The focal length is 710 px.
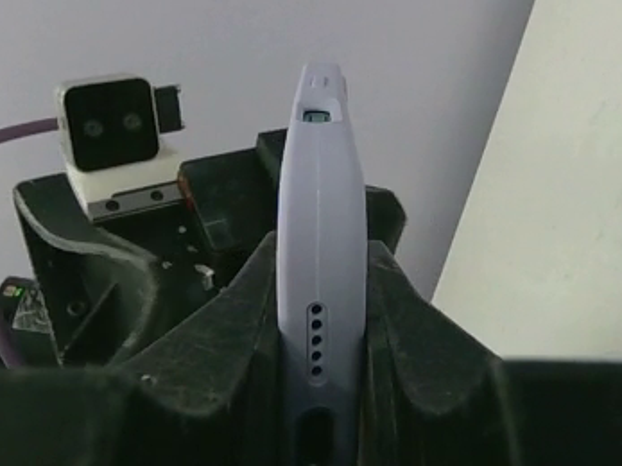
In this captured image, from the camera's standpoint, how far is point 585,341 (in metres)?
0.52

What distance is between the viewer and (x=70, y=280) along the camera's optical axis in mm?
274

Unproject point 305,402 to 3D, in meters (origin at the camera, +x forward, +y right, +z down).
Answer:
(0.097, -0.001, 0.022)

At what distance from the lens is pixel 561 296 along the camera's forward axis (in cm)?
56.4

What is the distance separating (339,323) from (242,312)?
0.01m

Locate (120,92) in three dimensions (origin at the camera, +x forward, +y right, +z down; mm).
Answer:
(327, -88, -66)

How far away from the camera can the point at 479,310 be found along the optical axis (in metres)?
0.68

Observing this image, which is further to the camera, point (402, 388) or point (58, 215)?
point (58, 215)

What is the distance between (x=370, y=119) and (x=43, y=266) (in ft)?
1.86

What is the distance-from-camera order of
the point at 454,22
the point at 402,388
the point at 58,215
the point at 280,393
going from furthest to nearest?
the point at 454,22, the point at 58,215, the point at 280,393, the point at 402,388

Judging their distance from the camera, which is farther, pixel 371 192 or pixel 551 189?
pixel 551 189

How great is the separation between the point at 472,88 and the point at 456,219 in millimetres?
157

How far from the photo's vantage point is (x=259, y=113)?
76.8cm

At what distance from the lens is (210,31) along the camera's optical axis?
2.437 ft

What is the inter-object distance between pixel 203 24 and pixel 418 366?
28.01 inches

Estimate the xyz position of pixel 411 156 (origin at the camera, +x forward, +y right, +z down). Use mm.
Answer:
(816, 117, -89)

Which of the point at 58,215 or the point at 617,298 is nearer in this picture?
the point at 58,215

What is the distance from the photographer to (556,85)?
0.67 m

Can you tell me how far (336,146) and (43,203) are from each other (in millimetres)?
199

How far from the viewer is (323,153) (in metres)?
0.11

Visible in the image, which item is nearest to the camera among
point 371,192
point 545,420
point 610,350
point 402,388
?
point 545,420

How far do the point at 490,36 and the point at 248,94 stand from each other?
0.30 meters

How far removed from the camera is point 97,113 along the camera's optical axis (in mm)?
323
